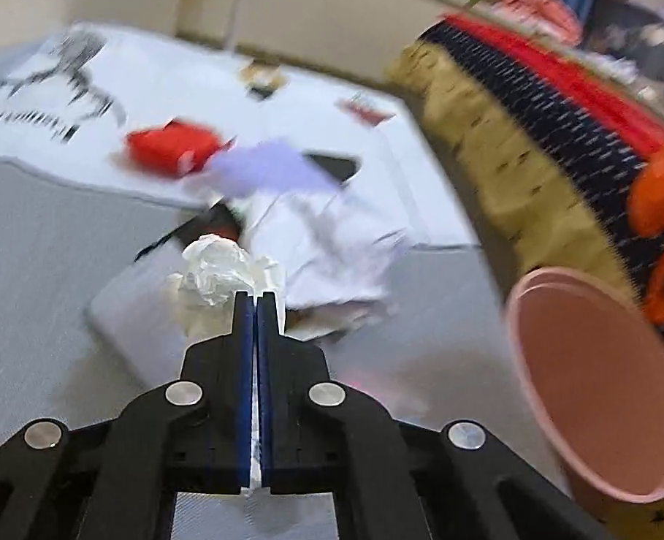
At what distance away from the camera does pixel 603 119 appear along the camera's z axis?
532 mm

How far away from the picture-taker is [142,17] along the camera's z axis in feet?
2.850

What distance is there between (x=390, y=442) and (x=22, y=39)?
0.525 metres

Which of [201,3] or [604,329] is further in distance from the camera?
[201,3]

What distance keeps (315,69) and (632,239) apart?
4.442ft

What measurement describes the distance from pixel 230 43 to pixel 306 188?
1.153 meters

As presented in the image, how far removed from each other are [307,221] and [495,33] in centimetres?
90.5

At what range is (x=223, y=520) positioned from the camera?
0.165m

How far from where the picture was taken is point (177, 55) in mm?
473

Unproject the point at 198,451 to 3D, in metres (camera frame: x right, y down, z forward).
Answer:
(-0.021, 0.032, 0.070)

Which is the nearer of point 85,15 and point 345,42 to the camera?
point 85,15

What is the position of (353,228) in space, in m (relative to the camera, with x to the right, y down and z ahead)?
(0.012, -0.022, 0.245)

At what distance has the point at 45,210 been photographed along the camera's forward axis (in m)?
0.244

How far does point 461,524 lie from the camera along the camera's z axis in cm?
5.9

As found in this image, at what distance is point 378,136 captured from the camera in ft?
1.601

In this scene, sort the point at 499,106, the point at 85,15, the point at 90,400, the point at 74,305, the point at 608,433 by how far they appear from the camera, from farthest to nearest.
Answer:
the point at 499,106
the point at 85,15
the point at 608,433
the point at 74,305
the point at 90,400

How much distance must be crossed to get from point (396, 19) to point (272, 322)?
1630mm

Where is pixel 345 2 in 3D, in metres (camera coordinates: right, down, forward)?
(0.075, -0.913, 1.365)

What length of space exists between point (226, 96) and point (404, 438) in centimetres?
45.5

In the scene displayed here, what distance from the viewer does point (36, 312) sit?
0.195 metres

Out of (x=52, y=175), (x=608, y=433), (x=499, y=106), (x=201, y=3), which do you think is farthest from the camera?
(x=201, y=3)

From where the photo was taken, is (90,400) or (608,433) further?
(608,433)

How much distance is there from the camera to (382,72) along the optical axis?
1574 millimetres
